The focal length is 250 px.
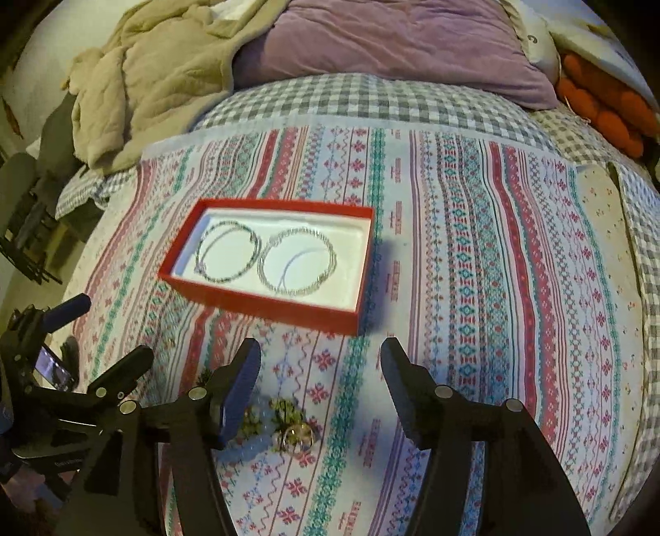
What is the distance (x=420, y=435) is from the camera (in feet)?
0.207

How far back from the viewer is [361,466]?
5.82 inches

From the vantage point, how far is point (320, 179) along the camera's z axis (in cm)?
27.8

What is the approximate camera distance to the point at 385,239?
24.2 cm

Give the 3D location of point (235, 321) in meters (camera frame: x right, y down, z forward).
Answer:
(-0.079, 0.038, 0.217)

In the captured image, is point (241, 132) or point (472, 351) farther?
point (241, 132)

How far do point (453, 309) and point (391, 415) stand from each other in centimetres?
10.1

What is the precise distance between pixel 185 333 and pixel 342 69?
1.841 feet

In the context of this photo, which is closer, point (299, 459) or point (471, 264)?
point (299, 459)

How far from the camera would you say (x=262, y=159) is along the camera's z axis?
0.309 meters

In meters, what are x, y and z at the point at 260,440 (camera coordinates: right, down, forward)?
(-0.050, 0.128, 0.167)

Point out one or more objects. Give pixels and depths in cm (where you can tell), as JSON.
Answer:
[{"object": "patterned cloth", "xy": [495, 288], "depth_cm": 19.4}, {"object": "checked bedsheet", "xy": [351, 98], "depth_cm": 32.1}, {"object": "floral card", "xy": [602, 215]}, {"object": "red box", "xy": [264, 307], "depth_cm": 18.4}]

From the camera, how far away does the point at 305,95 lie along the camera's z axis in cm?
34.4

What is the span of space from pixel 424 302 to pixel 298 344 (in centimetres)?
11.1

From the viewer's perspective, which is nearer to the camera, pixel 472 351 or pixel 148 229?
pixel 472 351

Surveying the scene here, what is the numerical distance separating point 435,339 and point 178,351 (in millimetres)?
232

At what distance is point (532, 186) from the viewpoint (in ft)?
0.767

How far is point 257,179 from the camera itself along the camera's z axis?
30.1 cm
